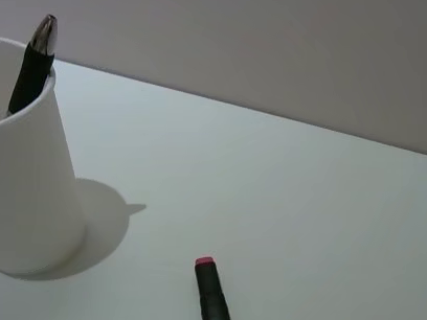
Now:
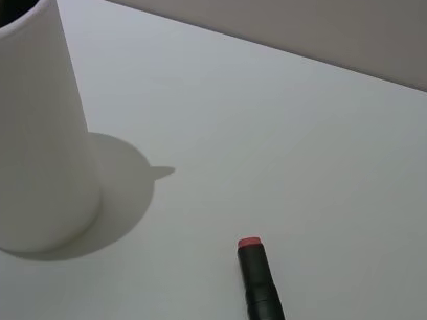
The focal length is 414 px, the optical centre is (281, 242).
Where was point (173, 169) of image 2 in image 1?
[145, 206]
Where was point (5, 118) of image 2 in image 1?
[14, 168]
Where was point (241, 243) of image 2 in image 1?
[197, 261]
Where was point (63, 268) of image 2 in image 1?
[52, 286]
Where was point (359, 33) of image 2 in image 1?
[300, 92]
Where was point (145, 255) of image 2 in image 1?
[121, 274]
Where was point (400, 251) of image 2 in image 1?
[332, 266]
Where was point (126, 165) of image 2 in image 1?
[106, 203]
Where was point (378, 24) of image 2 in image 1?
[314, 85]
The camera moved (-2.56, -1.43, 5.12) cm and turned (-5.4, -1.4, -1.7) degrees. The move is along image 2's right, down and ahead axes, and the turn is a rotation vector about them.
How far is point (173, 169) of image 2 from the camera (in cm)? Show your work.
In image 1: (145, 206)
Lens distortion: small
Corrected for the turn = (145, 206) rotated by (5.4, 1.4, 1.7) degrees = (156, 163)
Parallax in x = 156 − 173 = -17 px
Pixels from centre = 156 − 281 = -125 px
Depth = (focal length × move right − pixels from centre × move ahead) / parallax = (414 × (-2.56) − (-125) × 5.12) / (-17) = (-1059.84 − (-640)) / (-17) = -419.84 / (-17) = 24.7 cm
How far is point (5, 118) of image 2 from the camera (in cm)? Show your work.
In image 1: (14, 168)
Lens distortion: small
Corrected for the turn = (14, 168) rotated by (5.4, 1.4, 1.7) degrees = (25, 121)
Parallax in x = 25 − 5 = 20 px
Pixels from centre = 25 − 281 = -256 px
Depth = (focal length × move right − pixels from centre × move ahead) / parallax = (414 × (-2.56) − (-256) × 5.12) / 20 = (-1059.84 − (-1310.72)) / 20 = 250.88 / 20 = 12.5 cm
